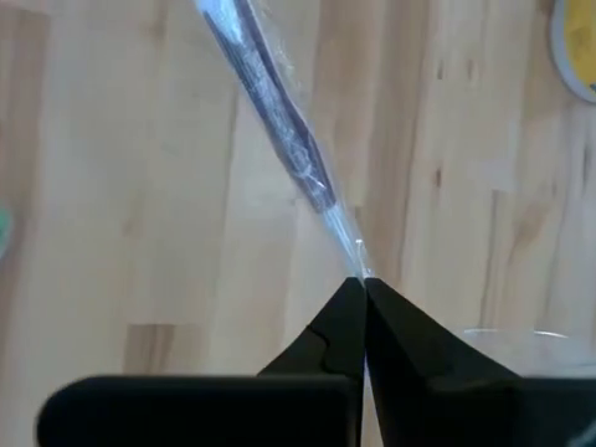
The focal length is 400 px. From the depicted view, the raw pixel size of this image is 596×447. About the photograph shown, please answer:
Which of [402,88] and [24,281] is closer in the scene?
[24,281]

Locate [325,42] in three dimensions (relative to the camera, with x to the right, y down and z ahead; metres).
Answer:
(0.018, -0.114, 0.253)

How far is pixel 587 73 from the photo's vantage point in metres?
0.297

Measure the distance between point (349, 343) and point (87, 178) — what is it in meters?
0.191

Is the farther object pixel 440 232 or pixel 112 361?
pixel 440 232

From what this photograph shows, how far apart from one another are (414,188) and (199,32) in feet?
0.543

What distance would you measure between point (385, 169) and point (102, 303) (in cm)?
18.6

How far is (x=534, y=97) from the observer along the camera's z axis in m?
0.311

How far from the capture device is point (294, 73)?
24.7cm

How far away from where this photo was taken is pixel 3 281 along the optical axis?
0.203 m

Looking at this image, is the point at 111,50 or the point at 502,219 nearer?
the point at 111,50

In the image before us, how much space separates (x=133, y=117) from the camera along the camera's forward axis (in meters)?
0.220

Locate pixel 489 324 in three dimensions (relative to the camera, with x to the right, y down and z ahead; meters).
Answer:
(0.149, 0.079, 0.303)

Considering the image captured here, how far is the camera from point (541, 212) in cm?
31.7

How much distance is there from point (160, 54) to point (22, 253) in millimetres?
124

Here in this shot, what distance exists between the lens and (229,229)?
237 mm

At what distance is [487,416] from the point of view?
0.129ft

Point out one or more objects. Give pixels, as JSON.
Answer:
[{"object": "slim toothbrush", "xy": [282, 130]}]
